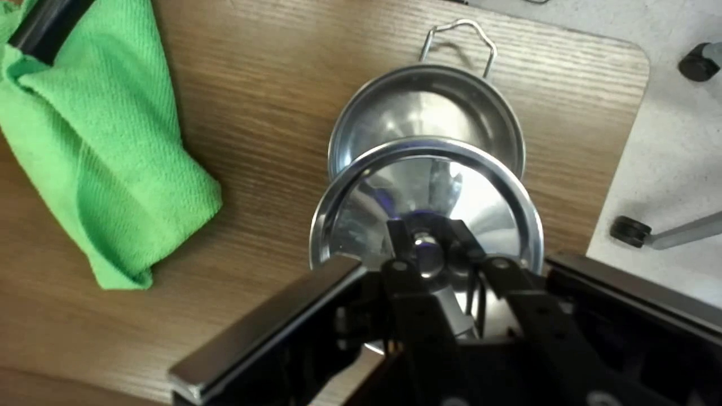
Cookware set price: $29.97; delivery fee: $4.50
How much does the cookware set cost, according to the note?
The cookware set costs $29.97.

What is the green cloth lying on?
The green cloth is lying on a brown wooden table.

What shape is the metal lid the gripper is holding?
The lid is round.

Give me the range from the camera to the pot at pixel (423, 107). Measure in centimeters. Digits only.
23.1

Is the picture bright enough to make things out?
Yes, it's well lit.

